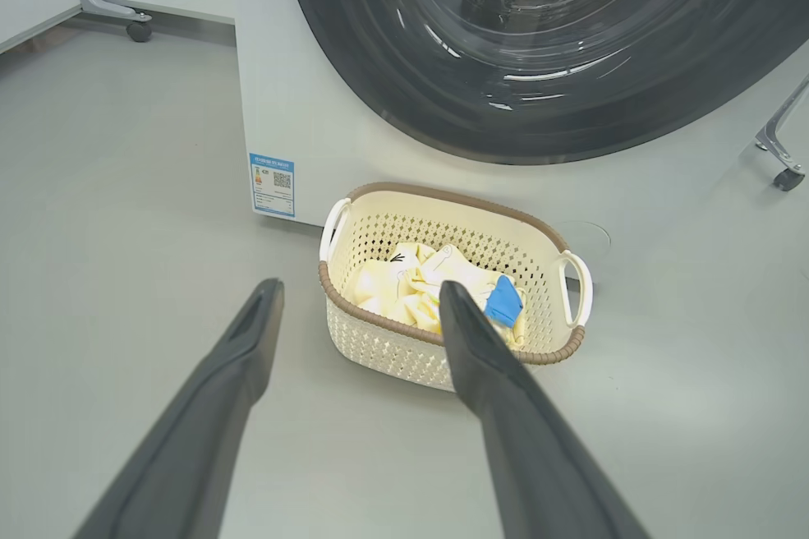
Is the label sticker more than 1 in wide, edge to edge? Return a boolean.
true
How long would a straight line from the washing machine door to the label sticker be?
about 9.5 in
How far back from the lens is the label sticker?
about 23.5 in
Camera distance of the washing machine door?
about 16.6 in
